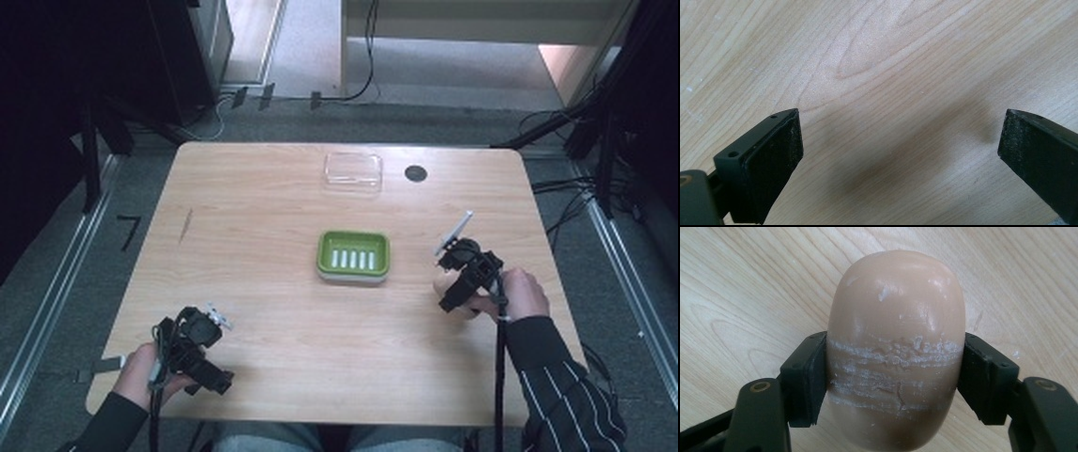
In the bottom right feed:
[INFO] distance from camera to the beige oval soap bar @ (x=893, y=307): 7 cm
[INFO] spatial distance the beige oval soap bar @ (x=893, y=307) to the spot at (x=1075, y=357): 16 cm
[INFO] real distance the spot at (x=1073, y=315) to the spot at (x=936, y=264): 13 cm
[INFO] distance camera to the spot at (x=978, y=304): 14 cm
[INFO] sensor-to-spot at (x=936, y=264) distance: 8 cm
